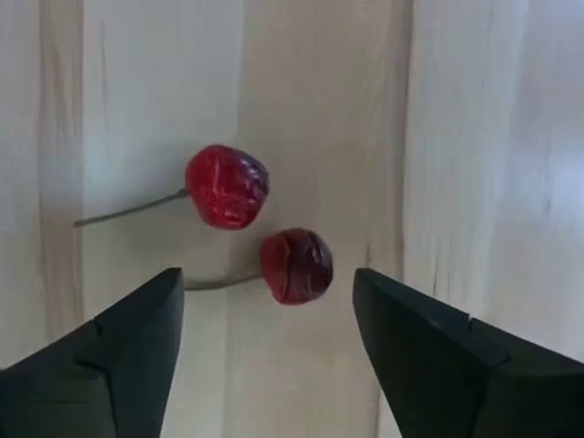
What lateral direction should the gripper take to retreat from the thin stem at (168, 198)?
Right.
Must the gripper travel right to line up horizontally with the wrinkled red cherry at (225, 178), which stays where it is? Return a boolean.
False
